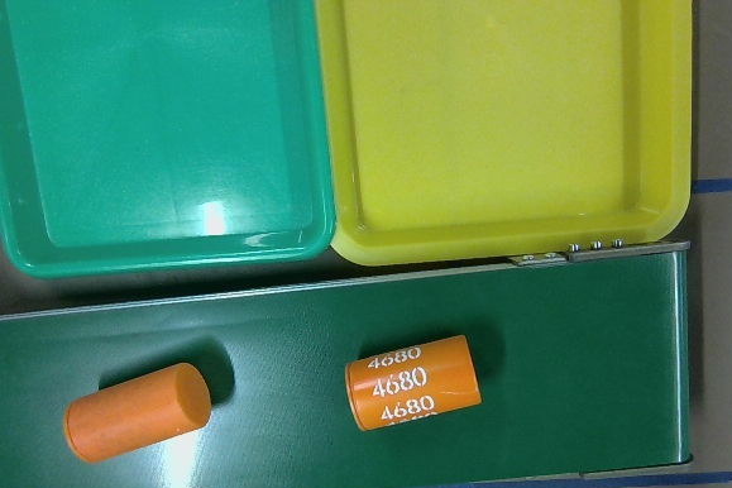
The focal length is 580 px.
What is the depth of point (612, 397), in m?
0.406
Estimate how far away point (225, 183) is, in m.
0.443
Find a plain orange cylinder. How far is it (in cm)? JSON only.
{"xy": [142, 411], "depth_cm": 37.9}
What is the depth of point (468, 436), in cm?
41.3
